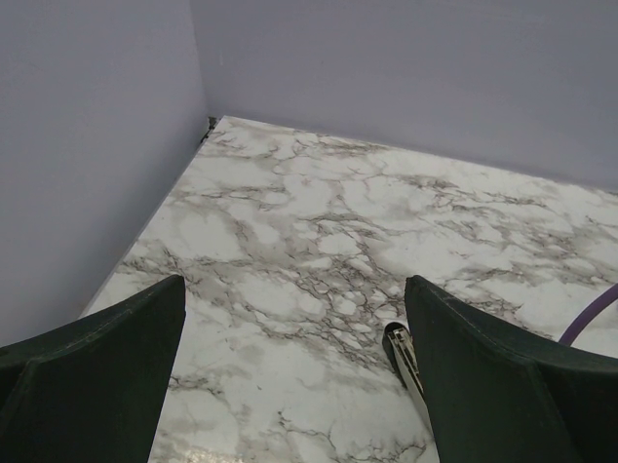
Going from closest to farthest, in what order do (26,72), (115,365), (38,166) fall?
(115,365) → (26,72) → (38,166)

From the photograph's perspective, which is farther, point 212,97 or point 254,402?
point 212,97

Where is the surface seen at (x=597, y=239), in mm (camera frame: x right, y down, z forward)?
(437, 12, 569)

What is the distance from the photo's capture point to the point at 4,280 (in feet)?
1.202

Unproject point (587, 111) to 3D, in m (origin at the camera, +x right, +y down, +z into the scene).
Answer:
(0.427, -0.184, 0.579)

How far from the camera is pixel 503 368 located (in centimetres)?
7.4

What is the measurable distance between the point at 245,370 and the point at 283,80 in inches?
18.85

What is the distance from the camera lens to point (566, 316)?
1.559 feet

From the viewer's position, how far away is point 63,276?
44.0 centimetres

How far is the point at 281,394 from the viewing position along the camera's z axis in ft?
1.285

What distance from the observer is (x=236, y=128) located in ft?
2.283

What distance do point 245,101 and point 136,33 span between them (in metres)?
0.236

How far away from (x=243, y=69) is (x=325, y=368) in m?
0.510

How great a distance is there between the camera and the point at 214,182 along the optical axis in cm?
59.7

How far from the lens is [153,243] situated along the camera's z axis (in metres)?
0.512

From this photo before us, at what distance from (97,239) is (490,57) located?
1.983ft

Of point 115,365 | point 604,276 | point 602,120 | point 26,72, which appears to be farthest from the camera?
point 602,120

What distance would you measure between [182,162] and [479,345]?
658mm

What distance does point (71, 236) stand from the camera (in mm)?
441

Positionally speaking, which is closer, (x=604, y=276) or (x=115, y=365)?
(x=115, y=365)

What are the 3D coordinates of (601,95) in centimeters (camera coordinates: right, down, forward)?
(43.3, -20.2, 55.8)

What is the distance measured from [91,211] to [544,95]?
0.661 m

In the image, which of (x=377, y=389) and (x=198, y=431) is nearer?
(x=198, y=431)
